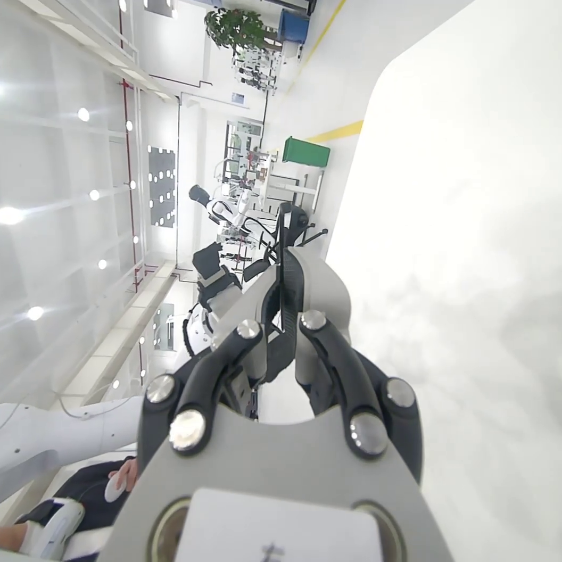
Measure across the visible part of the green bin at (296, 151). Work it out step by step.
Real size ≈ 48.4 cm
Opposite edges: (283, 148), (328, 156)
Size in pixels = sqrt((328 - 283)^2 + (156 - 148)^2) = 46 px
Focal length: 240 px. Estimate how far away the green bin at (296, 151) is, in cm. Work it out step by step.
Distance from the camera = focal length * real size / size in pixels = 240 * 48.4 / 46 = 252.5 cm
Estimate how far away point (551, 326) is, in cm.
15.4
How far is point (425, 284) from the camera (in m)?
0.257
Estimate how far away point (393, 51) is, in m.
1.640
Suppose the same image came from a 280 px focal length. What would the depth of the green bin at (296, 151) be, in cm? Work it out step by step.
Distance from the camera = focal length * real size / size in pixels = 280 * 48.4 / 46 = 294.6 cm
